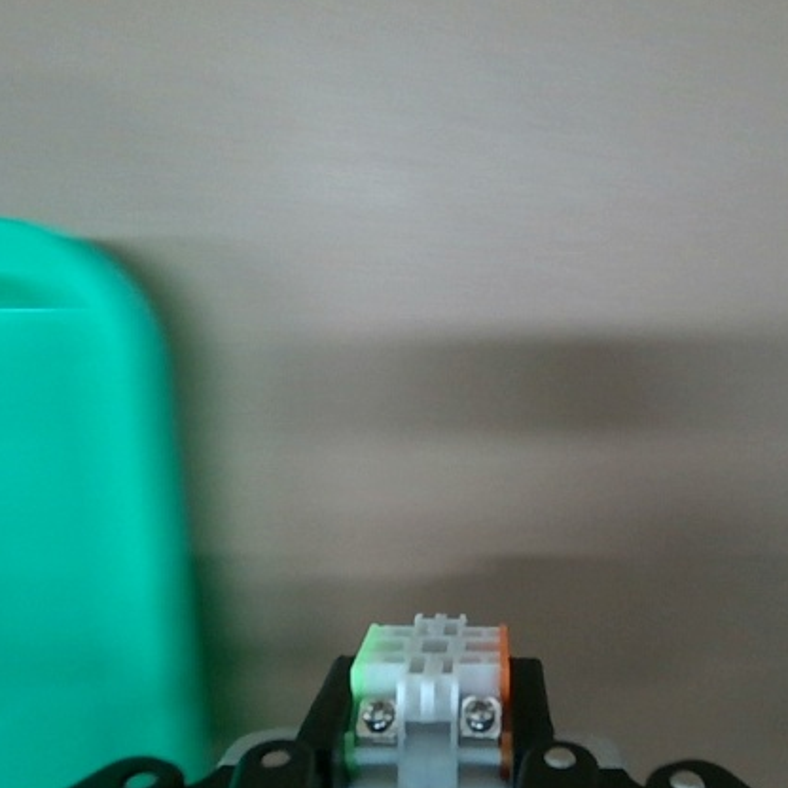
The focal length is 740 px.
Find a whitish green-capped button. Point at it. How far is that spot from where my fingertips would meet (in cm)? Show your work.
Where the fingertips would meet: pixel (435, 700), depth ≈ 16.4 cm
Whitish green-capped button: pixel (434, 665), depth ≈ 12.9 cm
Forward = object depth - fingertip depth = 12.9 - 16.4 = -3.5 cm
Right of the fingertips ≈ 0.2 cm
Down from the fingertips ≈ -2.0 cm
Total distance = √(forward² + right² + down²) = √((-3.5)² + 0.2² + (-2.0)²) = 4.0 cm
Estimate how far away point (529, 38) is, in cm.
19.5
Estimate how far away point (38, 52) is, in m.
0.20
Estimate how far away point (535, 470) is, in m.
0.22
